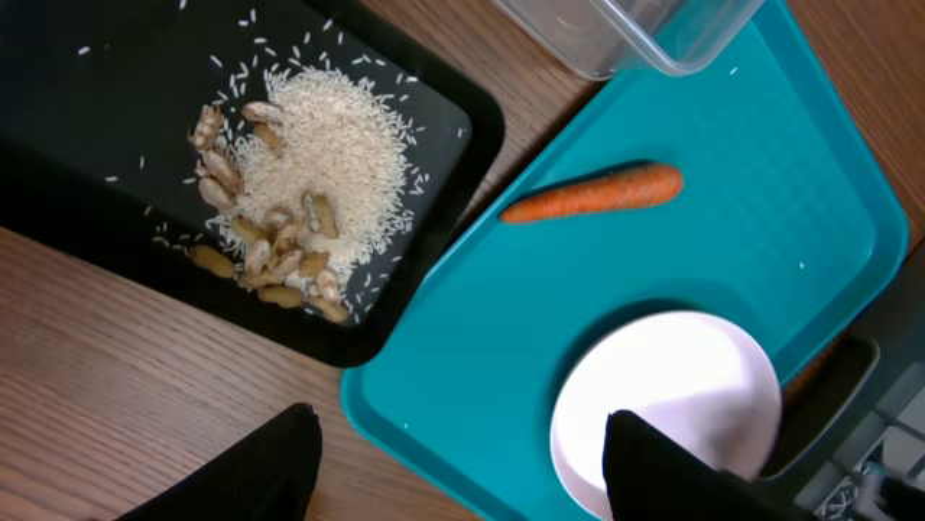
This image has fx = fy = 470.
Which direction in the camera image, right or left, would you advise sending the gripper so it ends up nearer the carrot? right
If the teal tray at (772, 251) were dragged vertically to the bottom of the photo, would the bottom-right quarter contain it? yes
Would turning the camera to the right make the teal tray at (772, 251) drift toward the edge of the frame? no
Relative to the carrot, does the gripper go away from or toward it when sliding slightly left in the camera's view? away from
